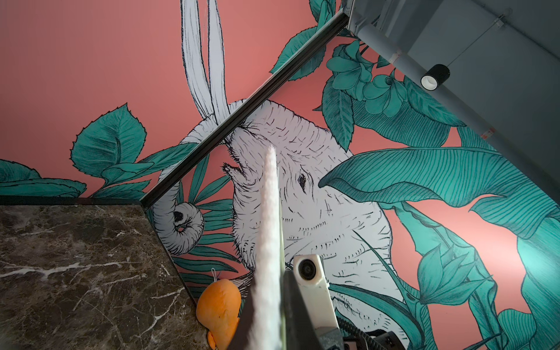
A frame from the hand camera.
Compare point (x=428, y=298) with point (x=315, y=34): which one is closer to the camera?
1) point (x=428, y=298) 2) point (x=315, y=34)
1) point (x=428, y=298)
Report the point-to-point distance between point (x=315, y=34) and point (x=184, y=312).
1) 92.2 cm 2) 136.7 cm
1) 92.2 cm
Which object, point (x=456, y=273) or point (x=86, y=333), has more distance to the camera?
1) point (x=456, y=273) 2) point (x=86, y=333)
1) point (x=456, y=273)
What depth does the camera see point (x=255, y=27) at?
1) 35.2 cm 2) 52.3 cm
2) 52.3 cm
